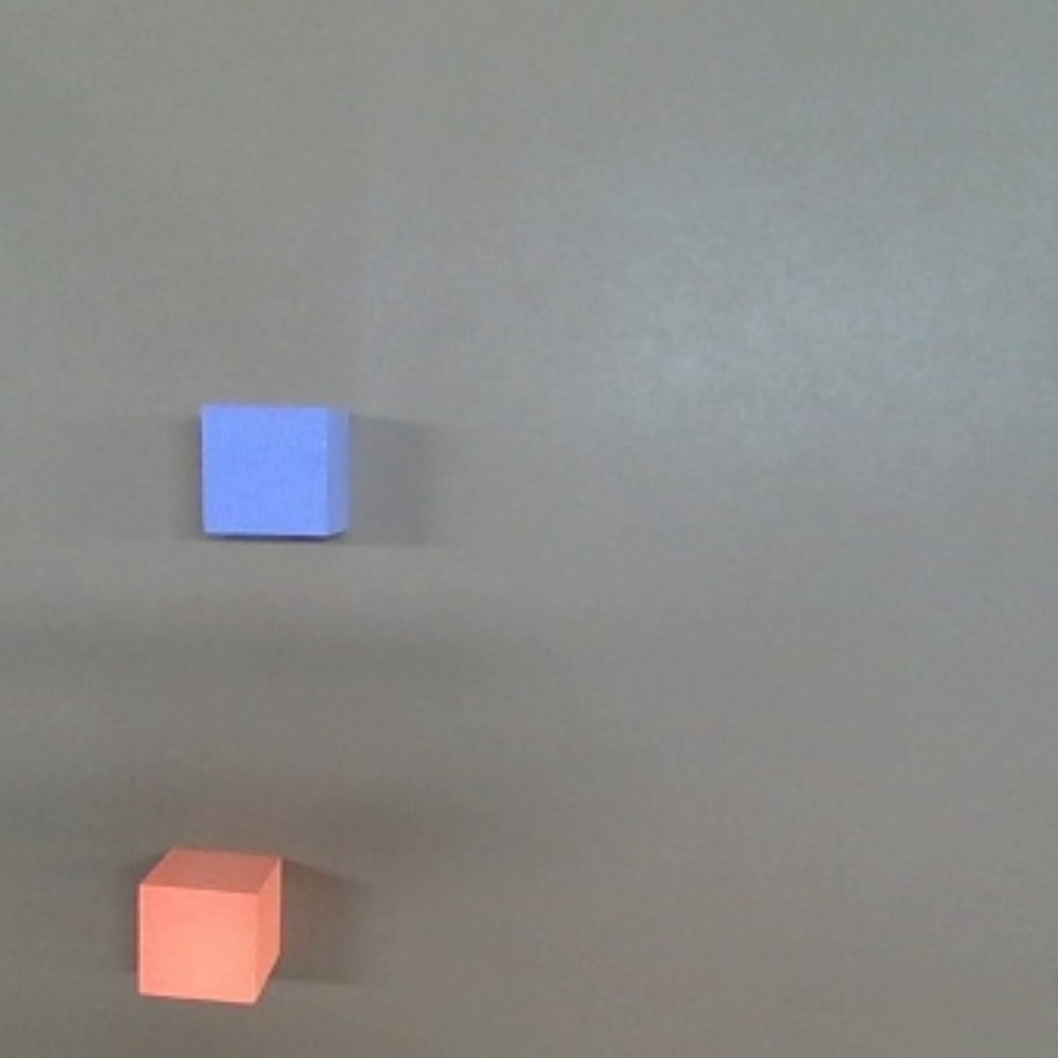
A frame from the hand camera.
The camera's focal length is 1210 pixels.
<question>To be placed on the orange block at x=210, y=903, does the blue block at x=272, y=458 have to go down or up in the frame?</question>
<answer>down</answer>
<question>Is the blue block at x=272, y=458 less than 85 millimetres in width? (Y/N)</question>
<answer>Y</answer>
